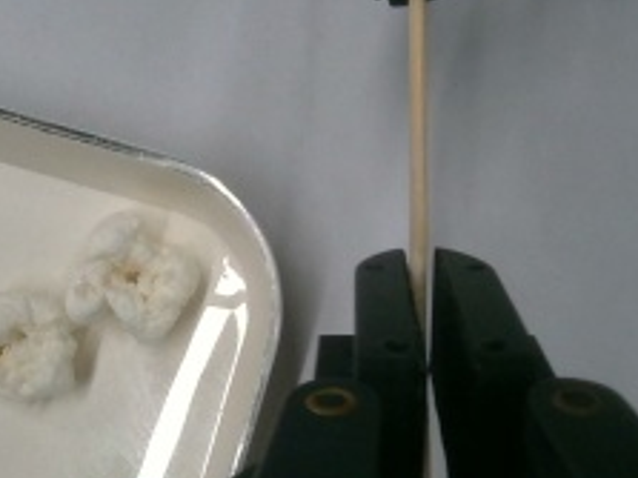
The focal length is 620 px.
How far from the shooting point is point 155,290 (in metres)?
0.128

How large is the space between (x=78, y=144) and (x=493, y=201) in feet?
0.286

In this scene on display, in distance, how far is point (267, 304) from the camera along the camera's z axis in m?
0.126

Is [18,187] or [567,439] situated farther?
[18,187]

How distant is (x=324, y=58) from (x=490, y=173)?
0.150ft

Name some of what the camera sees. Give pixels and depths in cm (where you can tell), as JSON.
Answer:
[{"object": "thin wooden skewer", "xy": [416, 138]}, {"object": "white tray", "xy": [241, 253], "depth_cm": 13.3}]

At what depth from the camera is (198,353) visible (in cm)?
13.5

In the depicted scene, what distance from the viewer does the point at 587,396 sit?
6.6 centimetres

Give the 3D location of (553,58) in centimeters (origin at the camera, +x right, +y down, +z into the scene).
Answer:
(5.3, -4.1, 13.9)

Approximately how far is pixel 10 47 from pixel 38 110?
1.7 cm

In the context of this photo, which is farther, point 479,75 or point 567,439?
point 479,75

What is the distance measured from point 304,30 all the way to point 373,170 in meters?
0.036

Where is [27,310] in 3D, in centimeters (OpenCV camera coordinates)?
(-5.9, 1.5, 13.0)

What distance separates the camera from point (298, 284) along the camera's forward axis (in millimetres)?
137

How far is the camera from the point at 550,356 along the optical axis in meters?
0.131

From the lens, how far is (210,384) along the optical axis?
134 mm

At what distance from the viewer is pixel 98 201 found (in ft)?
0.459
